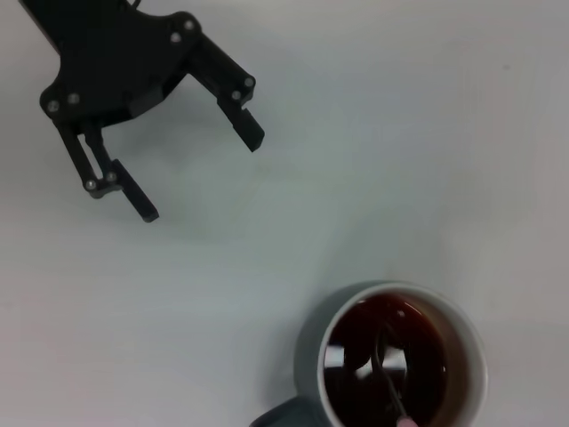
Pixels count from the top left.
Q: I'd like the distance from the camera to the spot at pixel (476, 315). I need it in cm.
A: 34.2 centimeters from the camera.
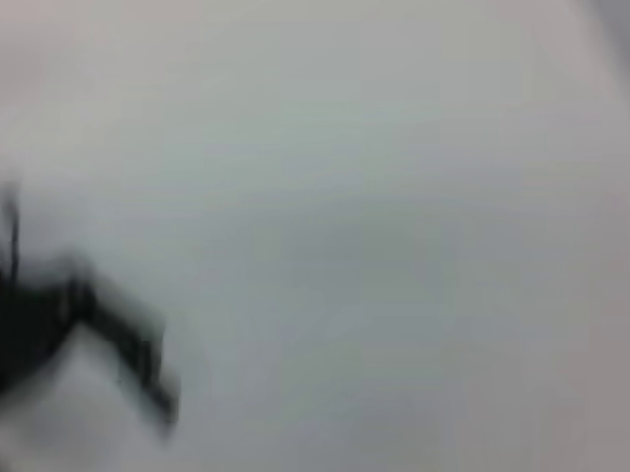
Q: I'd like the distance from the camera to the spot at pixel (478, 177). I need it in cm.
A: 51.7 centimeters from the camera.
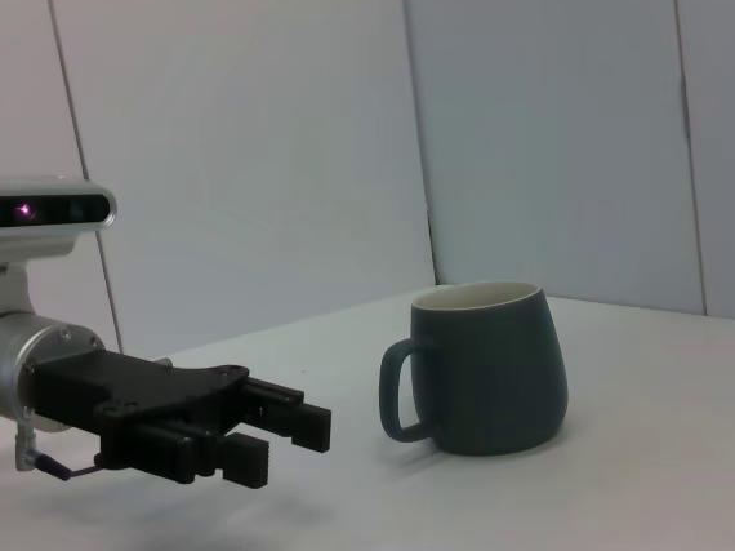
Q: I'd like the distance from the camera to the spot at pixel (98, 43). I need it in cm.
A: 78.5 centimeters from the camera.
